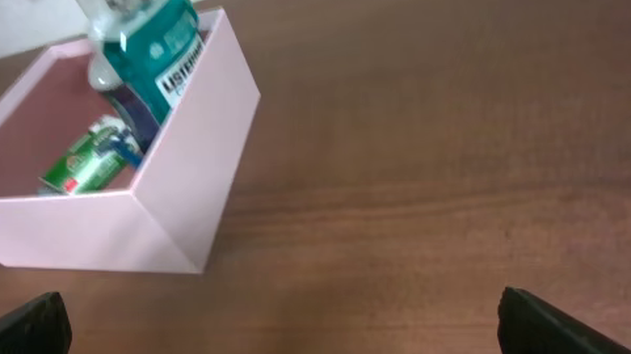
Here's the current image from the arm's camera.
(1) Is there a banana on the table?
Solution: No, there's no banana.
(2) From the viewpoint of this shot, is the point at (152, 43) under 47 cm away?
Solution: Yes
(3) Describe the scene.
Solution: A pink, open-topped box sits at the upper left of a brown wood-grain surface, holding a few items, including one with a teal label and barcode and a green one. The rest of the surface is mostly bare. Dark gripper tips show at the lower left and lower right corners.
(4) Quick check: how far is the point at (152, 43) from the container at (93, 234)? A rough figure will do.
Solution: From the point at (152, 43) to the container at (93, 234) it is 13 cm.
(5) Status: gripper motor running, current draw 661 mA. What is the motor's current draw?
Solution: The gripper motor is drawing 661 mA.
(6) How far do you reckon the spot at pixel (449, 247) is from the spot at pixel (555, 25)? A rough figure will do.
Solution: The estimated distance from the spot at pixel (555, 25) to the spot at pixel (449, 247) is 23 cm.
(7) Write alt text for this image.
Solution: An open box of assorted items on a wood-grain surface, with dark gripper tips at the lower corners.
